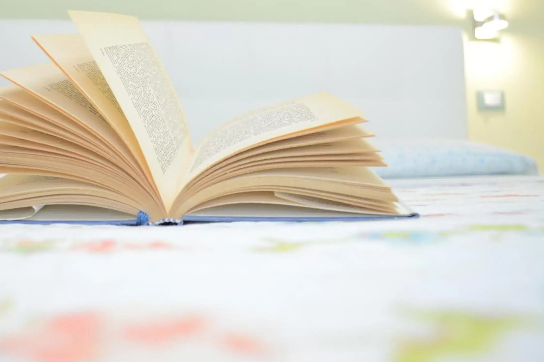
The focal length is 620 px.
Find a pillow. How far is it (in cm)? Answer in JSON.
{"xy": [450, 159], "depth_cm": 157.2}
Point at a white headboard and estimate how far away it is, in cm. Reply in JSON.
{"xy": [207, 68], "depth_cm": 203.1}
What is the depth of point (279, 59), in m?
2.064
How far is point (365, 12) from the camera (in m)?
2.249
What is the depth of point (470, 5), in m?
2.307
